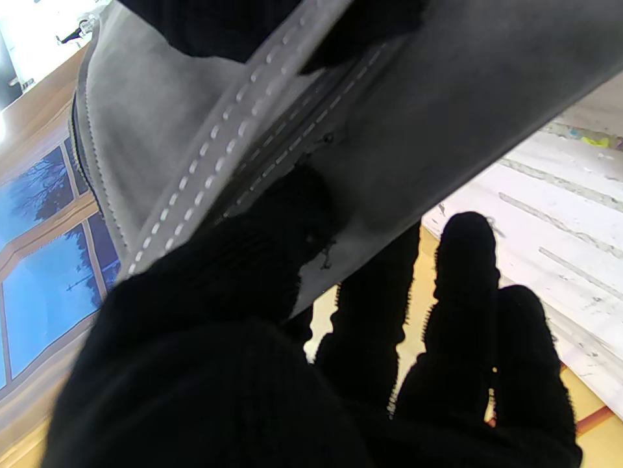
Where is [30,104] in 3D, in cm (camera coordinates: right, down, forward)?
(-74.7, -34.1, 95.5)

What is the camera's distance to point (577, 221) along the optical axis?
0.22 meters

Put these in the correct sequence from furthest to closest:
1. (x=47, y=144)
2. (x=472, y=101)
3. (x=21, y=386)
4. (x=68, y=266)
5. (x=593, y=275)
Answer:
(x=47, y=144) → (x=68, y=266) → (x=21, y=386) → (x=593, y=275) → (x=472, y=101)

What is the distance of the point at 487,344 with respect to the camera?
0.11 m

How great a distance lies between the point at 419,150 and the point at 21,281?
819 millimetres

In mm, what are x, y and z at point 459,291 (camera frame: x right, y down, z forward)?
(51, 20, 120)

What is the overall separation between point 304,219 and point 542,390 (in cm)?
8.9

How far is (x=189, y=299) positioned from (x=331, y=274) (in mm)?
62

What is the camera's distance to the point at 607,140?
0.539ft

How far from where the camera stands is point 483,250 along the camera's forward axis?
0.12 meters

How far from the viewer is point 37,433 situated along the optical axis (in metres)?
0.53

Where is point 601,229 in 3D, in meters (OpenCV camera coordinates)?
(0.176, -0.003, 0.209)

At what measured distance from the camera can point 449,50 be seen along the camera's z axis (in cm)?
10.1

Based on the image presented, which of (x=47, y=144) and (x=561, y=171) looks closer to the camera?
(x=561, y=171)

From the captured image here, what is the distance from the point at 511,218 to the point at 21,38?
5236mm

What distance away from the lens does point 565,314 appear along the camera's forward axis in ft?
1.07

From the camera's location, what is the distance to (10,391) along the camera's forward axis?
0.57 meters

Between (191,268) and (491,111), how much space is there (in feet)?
0.31

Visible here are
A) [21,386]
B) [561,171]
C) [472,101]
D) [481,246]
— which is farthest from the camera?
[21,386]

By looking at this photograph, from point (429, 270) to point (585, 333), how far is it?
0.681 feet

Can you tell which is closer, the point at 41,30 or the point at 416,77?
the point at 416,77

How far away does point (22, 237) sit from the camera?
73.1 cm

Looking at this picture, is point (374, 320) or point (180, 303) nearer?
point (180, 303)
